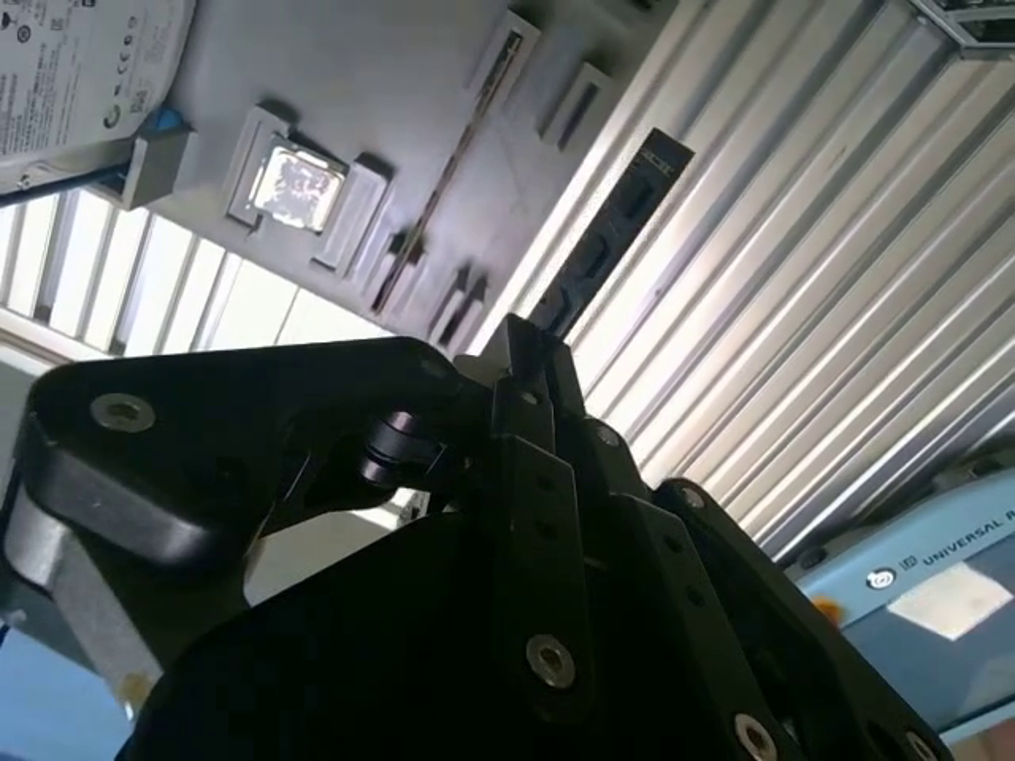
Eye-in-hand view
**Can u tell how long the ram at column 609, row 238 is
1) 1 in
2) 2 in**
2

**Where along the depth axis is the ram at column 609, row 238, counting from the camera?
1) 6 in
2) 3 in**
1

